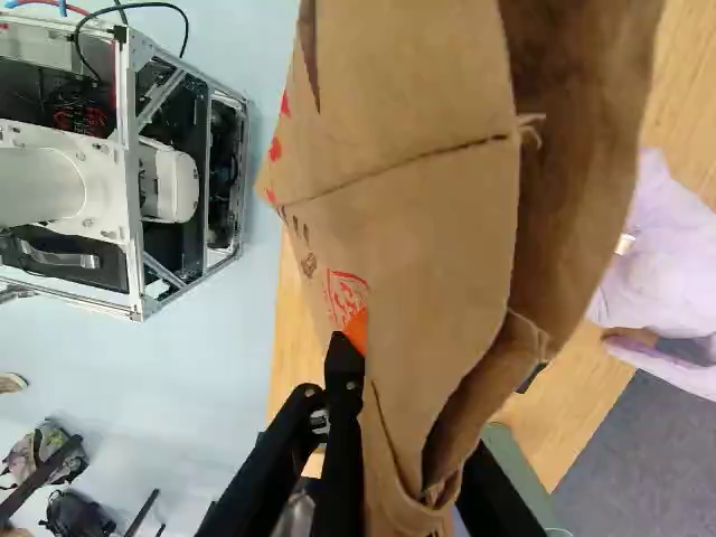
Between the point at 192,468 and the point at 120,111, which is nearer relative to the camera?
the point at 120,111

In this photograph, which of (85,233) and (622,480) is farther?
(85,233)

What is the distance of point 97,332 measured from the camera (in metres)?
1.290

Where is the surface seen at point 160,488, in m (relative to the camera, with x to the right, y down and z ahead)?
(-1.362, 1.377, 1.727)

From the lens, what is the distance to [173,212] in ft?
2.096

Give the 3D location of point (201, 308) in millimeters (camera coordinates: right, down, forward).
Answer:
(-758, 133, 1225)

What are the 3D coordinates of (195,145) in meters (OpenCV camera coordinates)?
(-0.449, -0.347, 0.695)

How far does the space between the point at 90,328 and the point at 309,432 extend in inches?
69.56

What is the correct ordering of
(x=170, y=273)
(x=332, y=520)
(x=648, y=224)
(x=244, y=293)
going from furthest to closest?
(x=244, y=293) → (x=170, y=273) → (x=648, y=224) → (x=332, y=520)

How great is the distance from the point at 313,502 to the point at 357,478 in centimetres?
124.3

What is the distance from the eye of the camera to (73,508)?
179.8cm

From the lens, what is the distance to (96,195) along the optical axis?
479 millimetres

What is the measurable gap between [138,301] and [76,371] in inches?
54.42

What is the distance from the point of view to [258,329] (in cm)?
125.9

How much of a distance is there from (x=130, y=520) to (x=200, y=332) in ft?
6.251

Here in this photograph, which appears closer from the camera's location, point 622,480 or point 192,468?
point 622,480

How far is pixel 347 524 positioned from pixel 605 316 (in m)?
0.396

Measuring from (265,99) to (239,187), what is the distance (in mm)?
317

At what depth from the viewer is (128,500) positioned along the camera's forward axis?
5.889 feet

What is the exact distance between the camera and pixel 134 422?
1.513 m

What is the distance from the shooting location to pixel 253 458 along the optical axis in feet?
0.316

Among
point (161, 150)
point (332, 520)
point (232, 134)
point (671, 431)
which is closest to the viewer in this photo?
point (332, 520)

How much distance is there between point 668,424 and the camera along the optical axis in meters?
0.397
